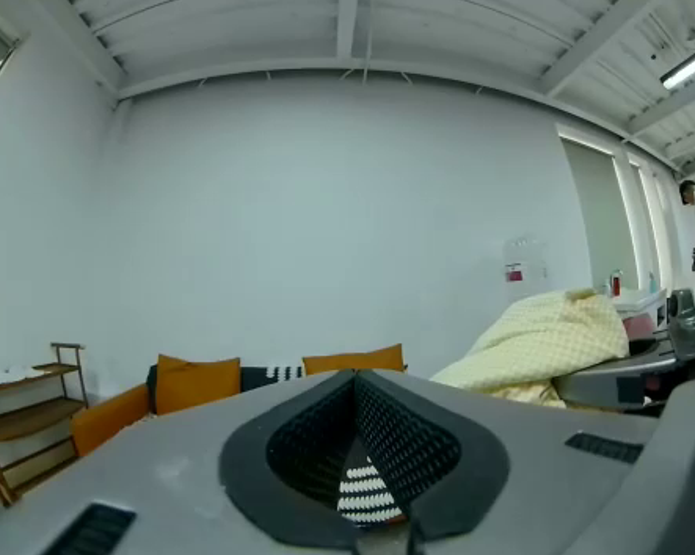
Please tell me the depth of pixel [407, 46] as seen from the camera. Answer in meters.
about 1.22 m

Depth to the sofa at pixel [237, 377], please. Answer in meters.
about 1.14 m

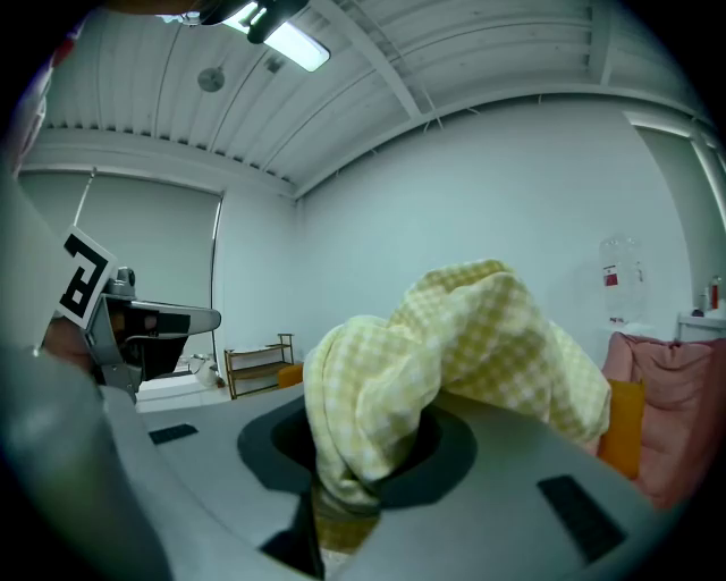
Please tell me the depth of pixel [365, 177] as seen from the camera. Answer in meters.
about 1.53 m

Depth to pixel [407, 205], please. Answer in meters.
about 1.28 m

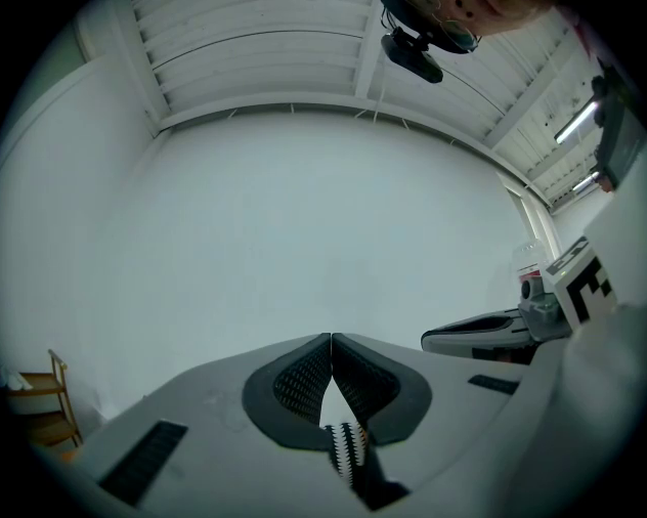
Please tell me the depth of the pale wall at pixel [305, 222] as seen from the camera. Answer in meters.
about 0.67 m

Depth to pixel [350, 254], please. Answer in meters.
about 0.64 m

